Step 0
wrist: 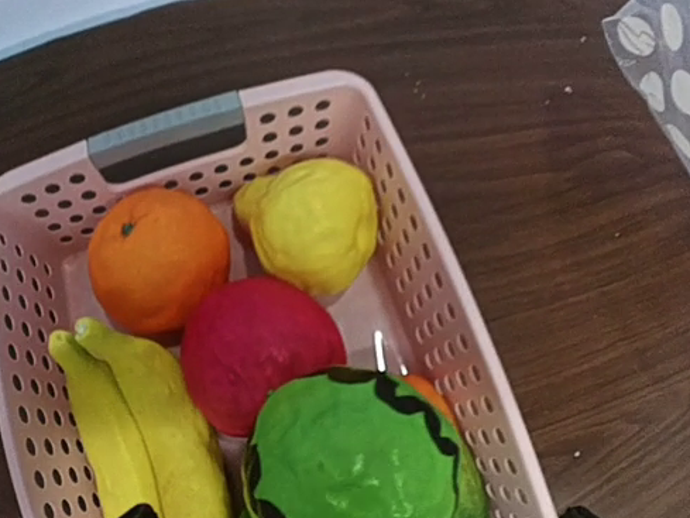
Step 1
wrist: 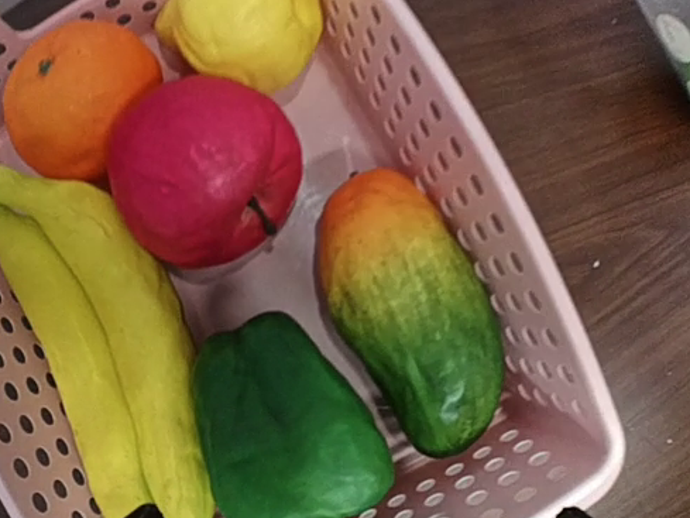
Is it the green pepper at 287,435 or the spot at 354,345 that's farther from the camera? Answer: the spot at 354,345
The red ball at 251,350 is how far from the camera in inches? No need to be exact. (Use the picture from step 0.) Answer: approx. 8 inches
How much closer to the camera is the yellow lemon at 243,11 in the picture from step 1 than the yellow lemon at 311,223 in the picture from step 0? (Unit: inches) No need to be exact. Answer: 2 inches
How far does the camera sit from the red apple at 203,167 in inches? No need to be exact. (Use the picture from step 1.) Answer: approx. 6 inches
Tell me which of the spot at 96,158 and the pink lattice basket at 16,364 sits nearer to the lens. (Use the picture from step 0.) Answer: the pink lattice basket at 16,364
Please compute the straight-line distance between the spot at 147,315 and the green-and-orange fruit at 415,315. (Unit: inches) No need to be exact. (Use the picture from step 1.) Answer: approx. 4 inches
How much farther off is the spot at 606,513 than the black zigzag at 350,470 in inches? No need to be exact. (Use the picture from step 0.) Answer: approx. 4 inches
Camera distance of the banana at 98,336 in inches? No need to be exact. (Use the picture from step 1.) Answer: approx. 7 inches
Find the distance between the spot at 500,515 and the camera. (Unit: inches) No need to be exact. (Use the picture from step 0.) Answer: approx. 8 inches
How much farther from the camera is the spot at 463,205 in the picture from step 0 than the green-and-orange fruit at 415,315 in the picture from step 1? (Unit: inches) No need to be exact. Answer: 5 inches
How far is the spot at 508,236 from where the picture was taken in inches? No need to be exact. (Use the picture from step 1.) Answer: approx. 6 inches
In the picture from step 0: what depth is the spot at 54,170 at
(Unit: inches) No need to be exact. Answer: approx. 8 inches
